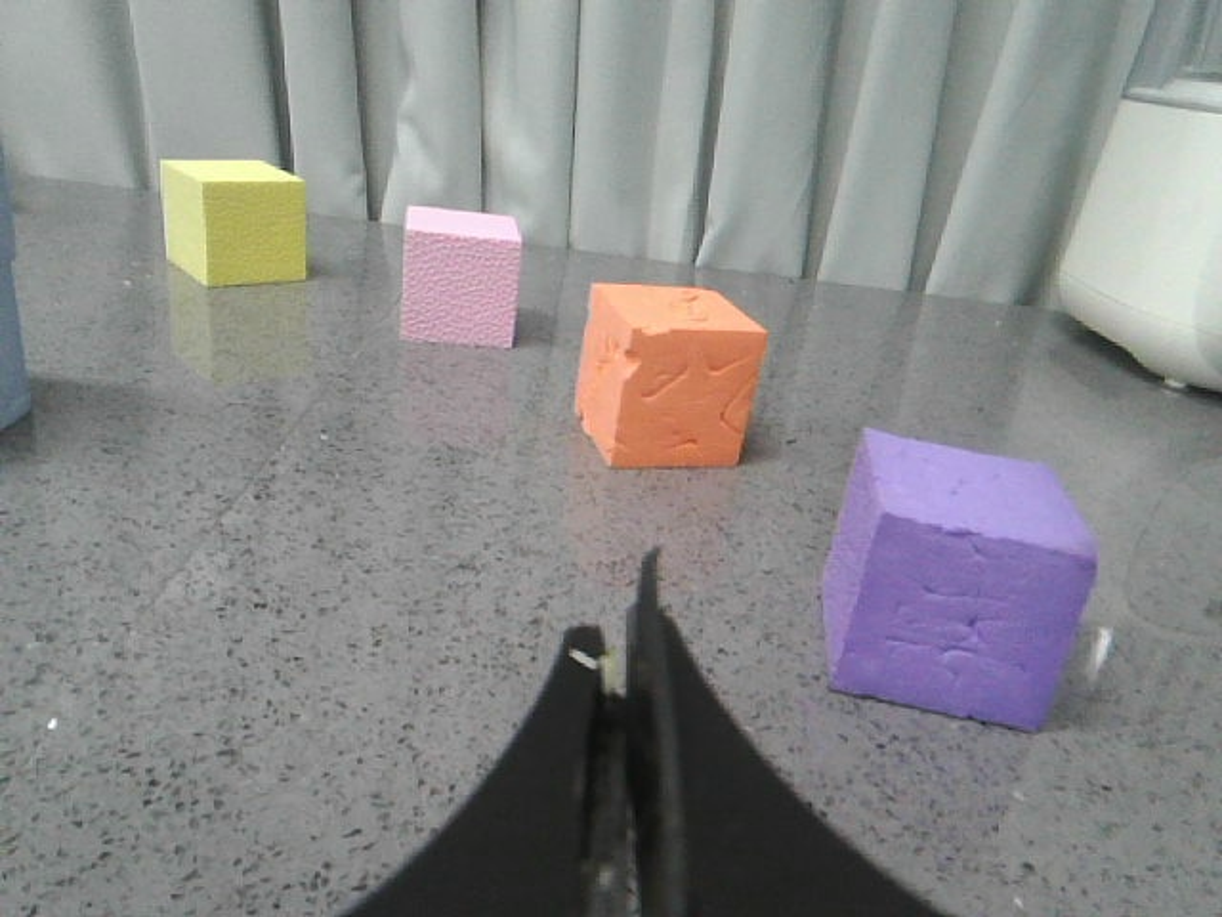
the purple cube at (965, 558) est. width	7.5cm
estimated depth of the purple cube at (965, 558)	25.1cm
